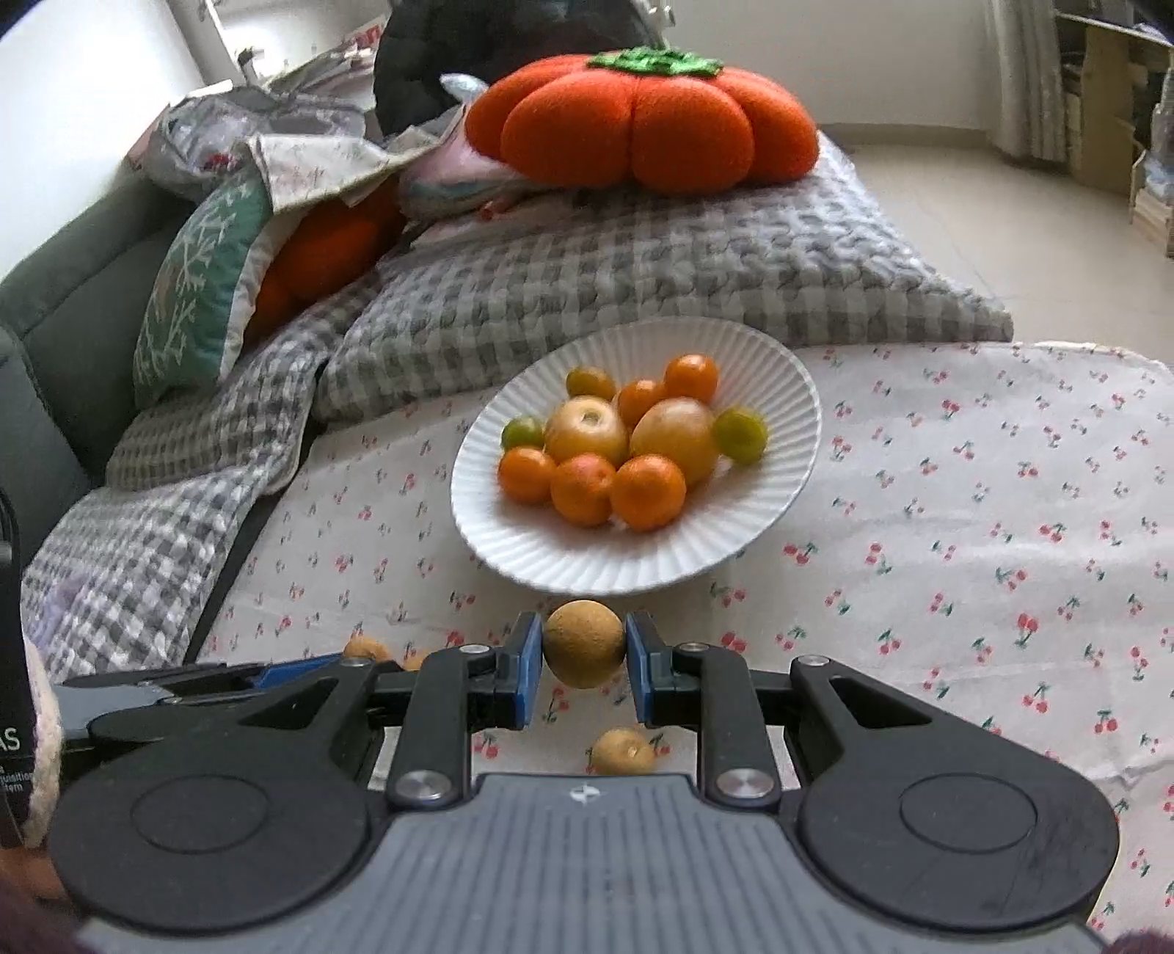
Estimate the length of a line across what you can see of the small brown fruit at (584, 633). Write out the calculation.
Real size ≈ 2.3 cm
Edge pixels: (584, 600), (584, 687)
Size in the image = 687 − 600 = 87 px
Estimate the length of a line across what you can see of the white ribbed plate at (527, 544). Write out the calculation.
Real size ≈ 20.9 cm
Edge pixels: (456, 523), (816, 392)
Size in the image = √((816 − 456)² + (523 − 392)²) = 383 px
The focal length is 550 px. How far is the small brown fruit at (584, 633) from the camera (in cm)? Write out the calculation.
Distance from the camera = focal length × real size / size in the image = 550 × 2.3 / 87 = 14.5 cm
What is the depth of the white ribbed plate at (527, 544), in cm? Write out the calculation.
Distance from the camera = focal length × real size / size in the image = 550 × 20.9 / 383 = 30.0 cm
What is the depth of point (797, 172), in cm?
42.6
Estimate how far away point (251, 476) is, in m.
0.428
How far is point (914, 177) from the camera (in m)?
1.353
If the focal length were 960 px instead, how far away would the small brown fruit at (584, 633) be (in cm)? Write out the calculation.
Distance from the camera = focal length × real size / size in the image = 960 × 2.3 / 87 = 25.4 cm
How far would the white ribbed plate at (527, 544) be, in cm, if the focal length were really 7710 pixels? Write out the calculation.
Distance from the camera = focal length × real size / size in the image = 7710 × 20.9 / 383 = 420.7 cm
